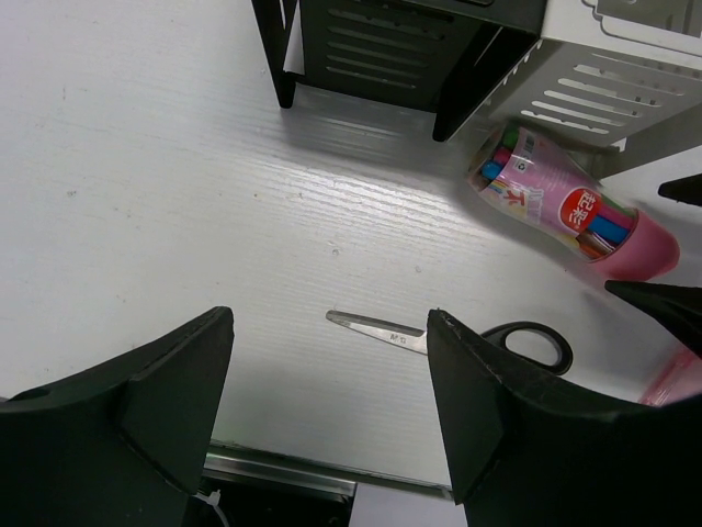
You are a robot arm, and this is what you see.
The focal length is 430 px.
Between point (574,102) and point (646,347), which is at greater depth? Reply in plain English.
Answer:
Of point (574,102) and point (646,347), the one sitting further away is point (646,347).
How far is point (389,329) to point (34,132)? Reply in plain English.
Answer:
The distance of point (389,329) from point (34,132) is about 10.1 inches.
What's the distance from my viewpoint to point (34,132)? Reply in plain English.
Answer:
The range from the camera to point (34,132) is 10.6 inches.
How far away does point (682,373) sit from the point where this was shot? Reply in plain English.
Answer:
In this image, the depth of point (682,373) is roughly 10.8 inches.
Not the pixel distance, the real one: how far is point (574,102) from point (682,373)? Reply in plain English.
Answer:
The Euclidean distance from point (574,102) to point (682,373) measures 7.6 inches.
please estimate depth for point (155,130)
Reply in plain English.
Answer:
The distance between the lens and point (155,130) is 10.7 inches.
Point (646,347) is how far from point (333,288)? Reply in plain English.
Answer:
Point (333,288) and point (646,347) are 8.3 inches apart.
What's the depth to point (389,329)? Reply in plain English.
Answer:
The image puts point (389,329) at a depth of 10.8 inches.
